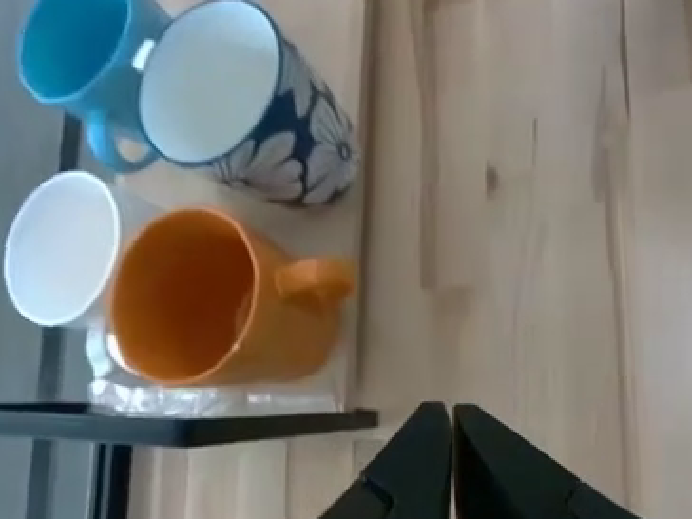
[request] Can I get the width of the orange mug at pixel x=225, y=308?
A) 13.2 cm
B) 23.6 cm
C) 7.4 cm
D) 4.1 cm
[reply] C)
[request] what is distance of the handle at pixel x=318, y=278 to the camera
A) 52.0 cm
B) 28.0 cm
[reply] B)
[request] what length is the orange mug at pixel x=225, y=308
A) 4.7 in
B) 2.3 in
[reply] A)
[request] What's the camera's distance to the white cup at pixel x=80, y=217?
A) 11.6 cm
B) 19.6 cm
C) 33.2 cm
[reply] C)
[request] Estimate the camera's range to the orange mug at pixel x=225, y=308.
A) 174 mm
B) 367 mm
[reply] B)
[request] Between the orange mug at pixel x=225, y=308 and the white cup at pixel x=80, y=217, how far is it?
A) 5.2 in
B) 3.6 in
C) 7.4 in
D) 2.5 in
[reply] B)
